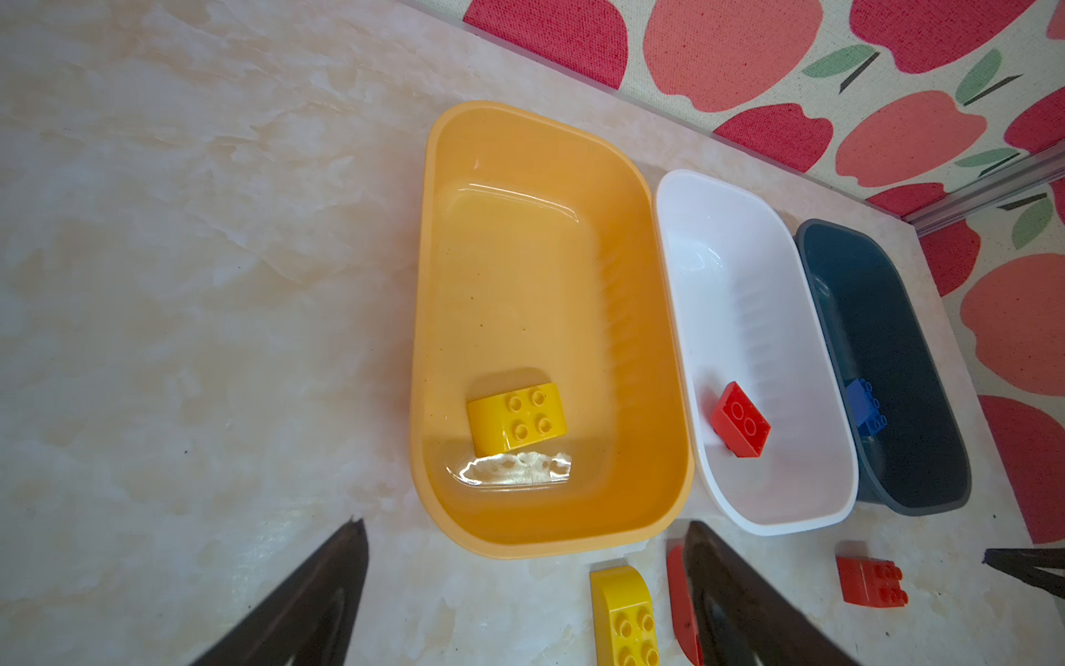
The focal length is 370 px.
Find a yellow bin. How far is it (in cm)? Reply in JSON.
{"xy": [541, 273], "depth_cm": 29.1}
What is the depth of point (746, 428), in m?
0.302
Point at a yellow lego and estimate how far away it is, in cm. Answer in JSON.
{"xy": [516, 419], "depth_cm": 22.9}
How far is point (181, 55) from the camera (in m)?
0.238
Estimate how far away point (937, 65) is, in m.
0.423
